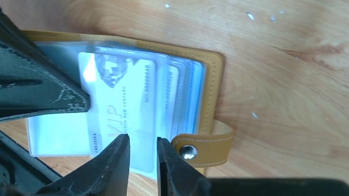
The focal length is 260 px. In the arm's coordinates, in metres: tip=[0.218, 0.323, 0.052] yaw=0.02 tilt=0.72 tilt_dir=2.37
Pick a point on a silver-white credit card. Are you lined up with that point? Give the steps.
Silver-white credit card: pixel (124, 105)
Going straight down, the gripper lands at: (163, 125)
Offset right in the picture ≈ -0.029 m
Offset up in the picture ≈ 0.010 m
Picture right, in the arm's axes = (cos(yaw), sin(yaw)) = (cos(0.02), sin(0.02)) = (1.000, 0.020)
Picture up, in the arm's axes = (-sin(yaw), cos(yaw)) = (-0.020, 1.000)
Move = offset right · picture right + offset up · picture up = -0.029 · (1.000, 0.020) + 0.010 · (-0.020, 1.000) = (-0.029, 0.009) m
New position = tip + move = (0.218, 0.323) + (-0.029, 0.009) = (0.189, 0.332) m
Distance to move = √((-0.029)² + 0.009²) = 0.030 m
Lined up (within 0.02 m)? 0.030 ≥ 0.02, so no
